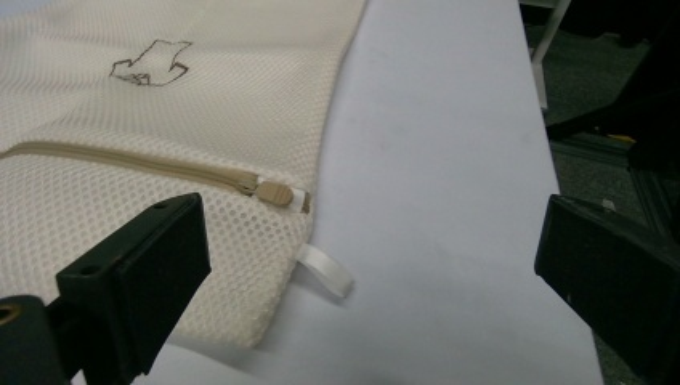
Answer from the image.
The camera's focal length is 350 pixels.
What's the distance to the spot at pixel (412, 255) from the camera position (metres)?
The distance from the camera to the spot at pixel (412, 255) is 0.182 m.
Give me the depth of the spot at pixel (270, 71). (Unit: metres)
The distance from the camera to the spot at pixel (270, 71) is 0.287 m.
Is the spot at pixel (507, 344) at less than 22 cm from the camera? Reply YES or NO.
YES
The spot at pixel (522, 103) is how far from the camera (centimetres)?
The estimated depth of the spot at pixel (522, 103) from the camera is 26.6 cm.
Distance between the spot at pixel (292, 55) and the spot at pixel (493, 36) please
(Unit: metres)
Between the spot at pixel (292, 55) and the spot at pixel (493, 36), the distance is 0.192 m.
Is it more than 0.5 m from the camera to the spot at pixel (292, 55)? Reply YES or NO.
NO
